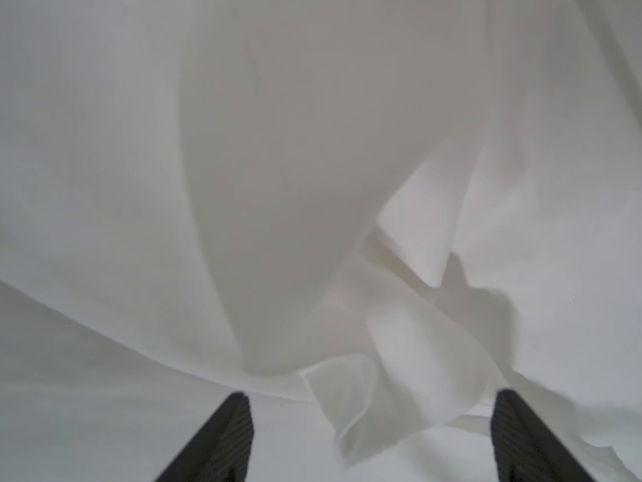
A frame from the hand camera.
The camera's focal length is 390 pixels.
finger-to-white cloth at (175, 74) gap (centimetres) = 9
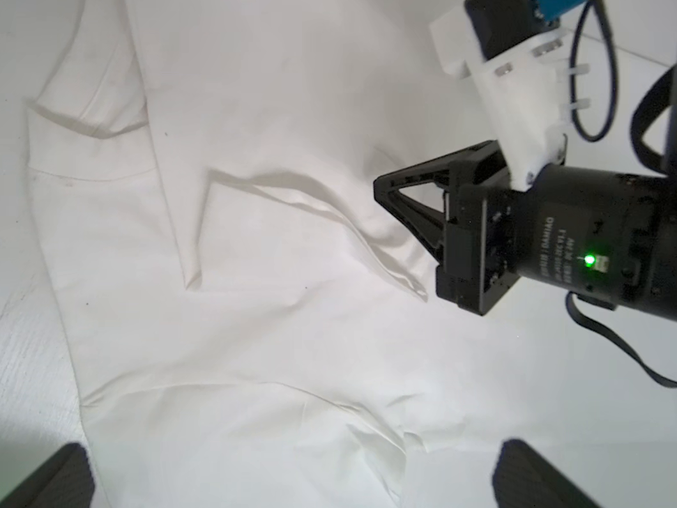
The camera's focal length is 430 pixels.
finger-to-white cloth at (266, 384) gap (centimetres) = 22
